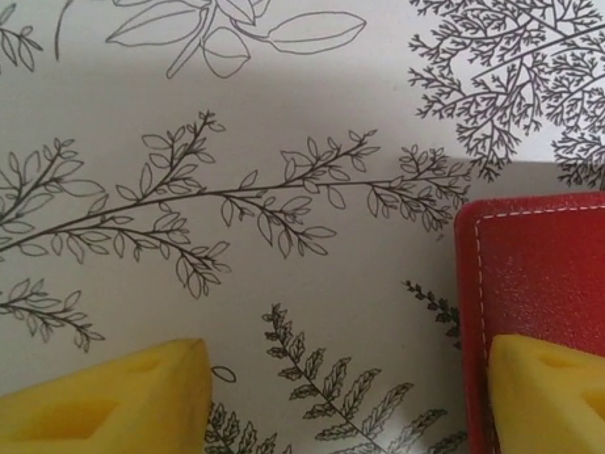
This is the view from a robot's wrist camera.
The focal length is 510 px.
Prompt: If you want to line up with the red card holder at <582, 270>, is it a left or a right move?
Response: right

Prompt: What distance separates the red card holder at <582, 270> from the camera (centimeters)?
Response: about 11.0 cm

